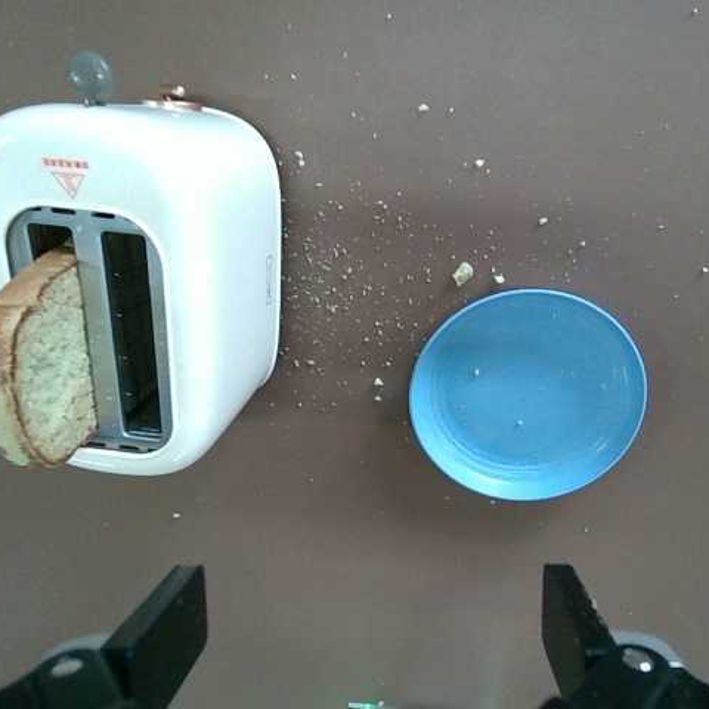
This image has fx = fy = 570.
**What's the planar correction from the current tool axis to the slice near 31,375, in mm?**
left by 183, then up by 44

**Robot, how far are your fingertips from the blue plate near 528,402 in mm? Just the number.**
355

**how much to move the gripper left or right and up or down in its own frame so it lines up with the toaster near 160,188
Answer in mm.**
left by 121, then up by 140

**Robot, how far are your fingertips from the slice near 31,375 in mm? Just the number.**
228

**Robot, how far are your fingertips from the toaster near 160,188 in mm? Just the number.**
235

